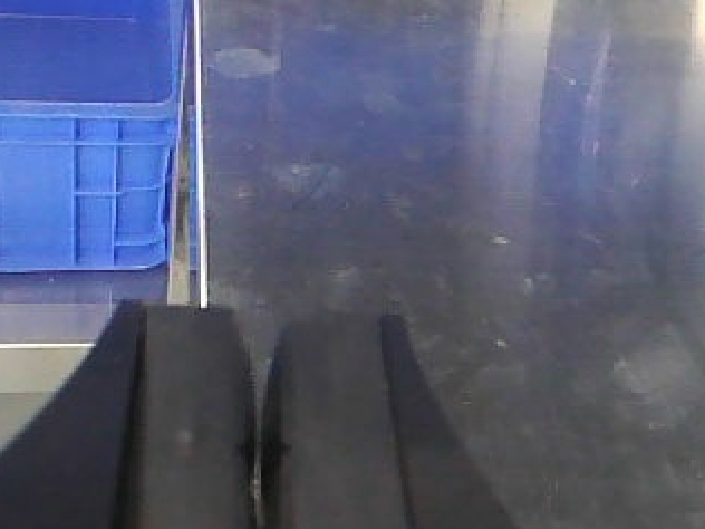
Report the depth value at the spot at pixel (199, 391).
Looks like 0.105 m.
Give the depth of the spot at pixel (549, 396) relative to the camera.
The depth is 0.321 m.
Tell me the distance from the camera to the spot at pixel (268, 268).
Estimated at 0.333 m.
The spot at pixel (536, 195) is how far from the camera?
The spot at pixel (536, 195) sits about 0.372 m away.
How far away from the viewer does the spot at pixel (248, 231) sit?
0.341 m, roughly.
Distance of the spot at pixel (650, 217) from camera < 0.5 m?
Yep.
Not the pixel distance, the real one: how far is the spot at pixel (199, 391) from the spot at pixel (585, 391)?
Roughly 0.234 m in a straight line.
